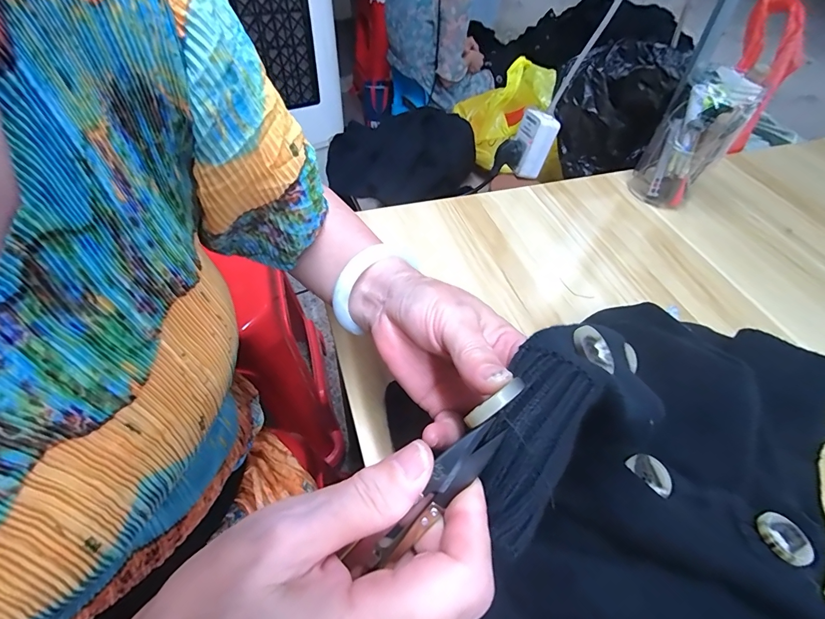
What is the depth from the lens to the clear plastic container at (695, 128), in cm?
50.9
